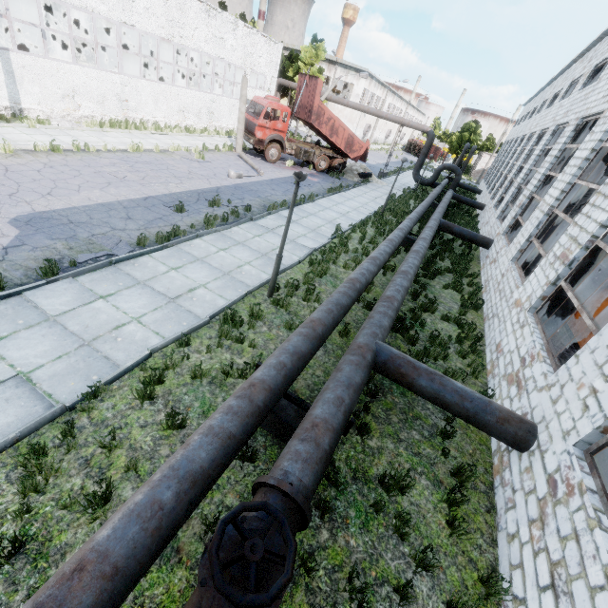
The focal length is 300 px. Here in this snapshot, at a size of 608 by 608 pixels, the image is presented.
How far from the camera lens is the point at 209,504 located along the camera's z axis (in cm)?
411

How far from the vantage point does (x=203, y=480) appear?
3242 mm

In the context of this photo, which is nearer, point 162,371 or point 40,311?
point 162,371

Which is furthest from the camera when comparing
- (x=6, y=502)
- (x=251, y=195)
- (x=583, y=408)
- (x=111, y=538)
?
(x=251, y=195)

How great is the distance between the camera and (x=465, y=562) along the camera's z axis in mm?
4383

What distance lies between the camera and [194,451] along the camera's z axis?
336 cm

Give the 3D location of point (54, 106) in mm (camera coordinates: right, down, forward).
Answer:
(-13407, -10598, 16344)

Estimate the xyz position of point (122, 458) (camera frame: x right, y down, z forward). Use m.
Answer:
(-2.56, 2.17, 4.28)

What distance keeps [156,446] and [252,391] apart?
1.77 metres

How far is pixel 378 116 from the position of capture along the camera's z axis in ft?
94.6

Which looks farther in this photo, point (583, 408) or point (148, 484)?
point (583, 408)

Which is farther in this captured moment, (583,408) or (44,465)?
(583,408)

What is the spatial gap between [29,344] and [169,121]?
23.1 metres

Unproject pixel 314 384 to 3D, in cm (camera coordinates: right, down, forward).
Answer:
(23, 167, 634)

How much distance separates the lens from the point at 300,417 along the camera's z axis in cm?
499

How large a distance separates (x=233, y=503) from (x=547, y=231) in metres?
13.2

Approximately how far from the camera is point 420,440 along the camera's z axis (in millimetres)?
5910

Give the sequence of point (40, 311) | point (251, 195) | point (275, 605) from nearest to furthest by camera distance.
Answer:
point (275, 605), point (40, 311), point (251, 195)

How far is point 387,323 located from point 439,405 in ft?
6.24

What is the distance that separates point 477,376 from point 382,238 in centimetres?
903

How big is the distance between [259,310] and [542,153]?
18732 mm

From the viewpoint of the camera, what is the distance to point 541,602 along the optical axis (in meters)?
3.56

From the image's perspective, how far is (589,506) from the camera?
11.8 ft
